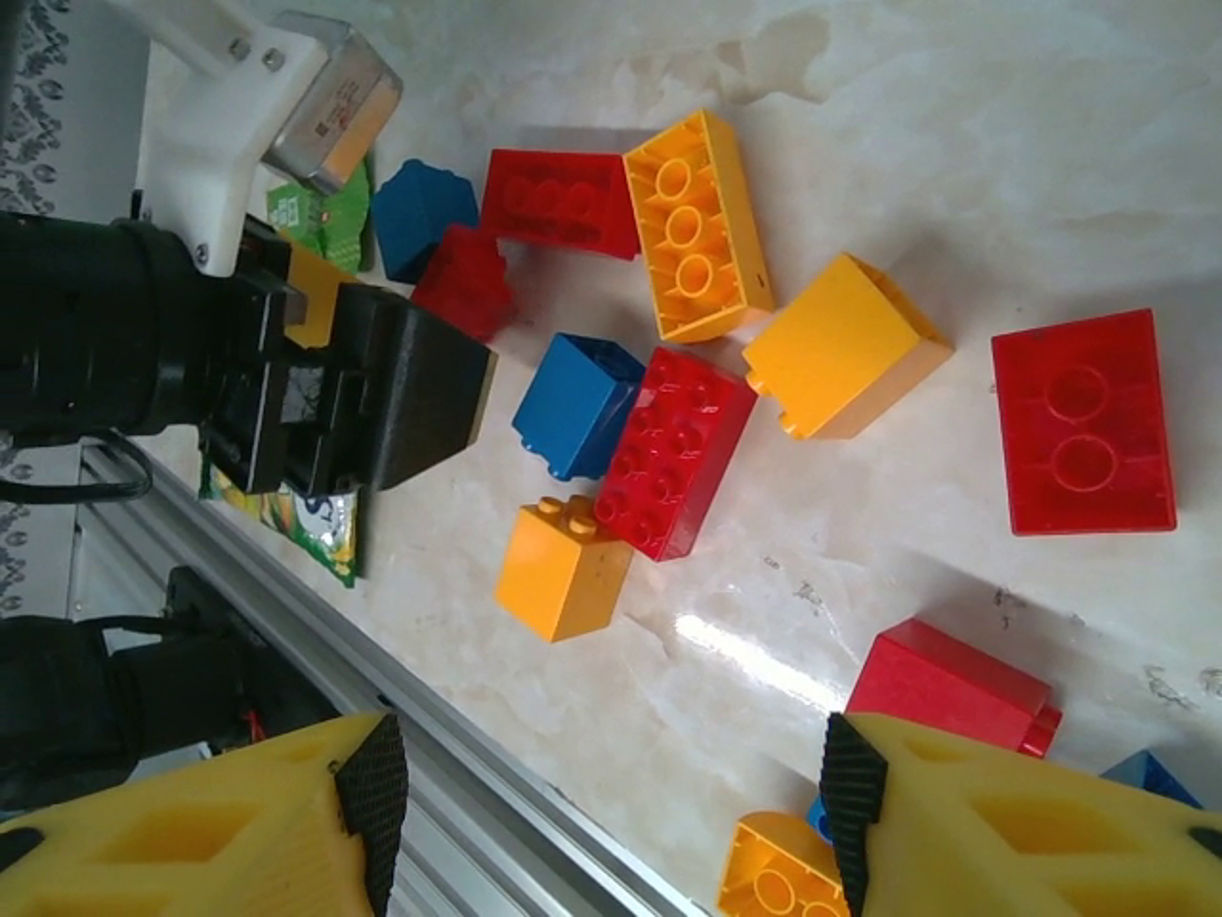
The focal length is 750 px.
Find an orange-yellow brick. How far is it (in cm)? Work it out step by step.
Pixel: (566, 568)
Opposite edges: (544, 637), (585, 500)
Apparent size = sqrt((585 - 544)^2 + (637 - 500)^2) = 143 px
Physical size ≈ 5.1 cm
Distance = focal length * physical size / apparent size = 750 * 5.1 / 143 = 26.7 cm
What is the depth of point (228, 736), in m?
0.44
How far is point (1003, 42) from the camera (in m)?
0.20
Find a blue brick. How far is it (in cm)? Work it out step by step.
Pixel: (569, 419)
Opposite edges: (548, 471), (604, 341)
Apparent size = sqrt((604 - 548)^2 + (471 - 341)^2) = 142 px
Physical size ≈ 5.0 cm
Distance = focal length * physical size / apparent size = 750 * 5.0 / 142 = 26.4 cm
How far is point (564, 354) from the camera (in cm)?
25.1
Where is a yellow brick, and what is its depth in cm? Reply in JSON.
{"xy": [846, 352], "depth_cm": 19.1}
